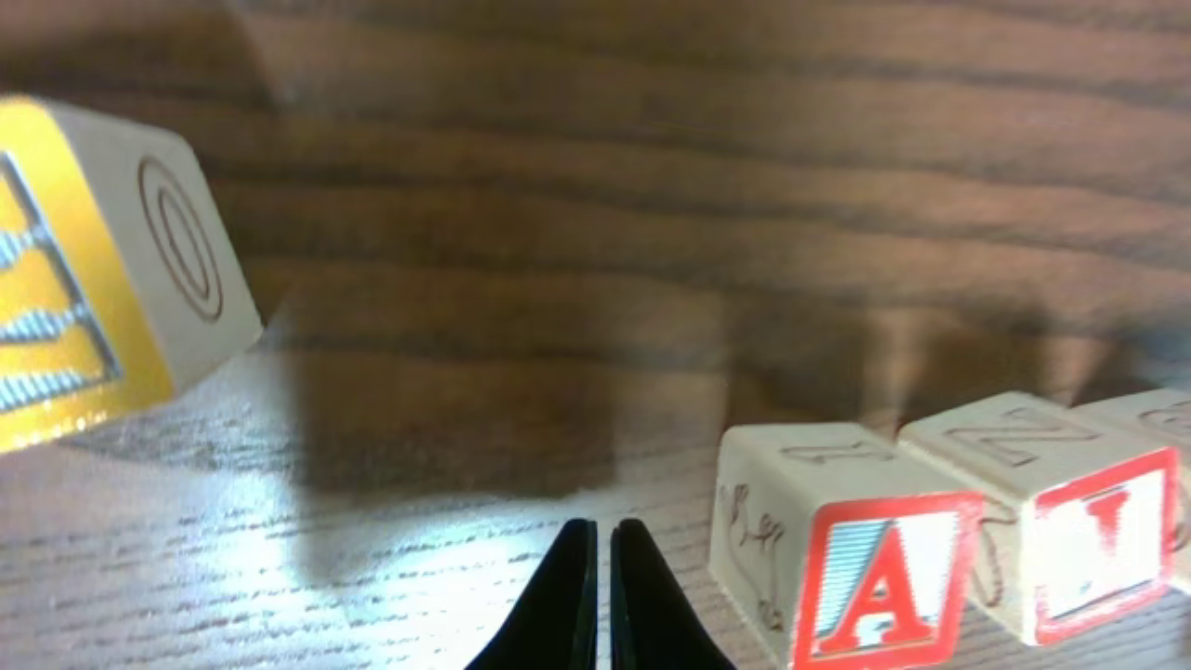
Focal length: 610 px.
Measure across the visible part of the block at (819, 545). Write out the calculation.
Real size ~ 4.1 cm
Endpoints: (711, 535), (970, 561)
Size in the image = sqrt((970 - 711)**2 + (561 - 535)**2) = 260 px
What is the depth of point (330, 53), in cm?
8.4
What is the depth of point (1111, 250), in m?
0.125
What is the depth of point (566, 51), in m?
0.091
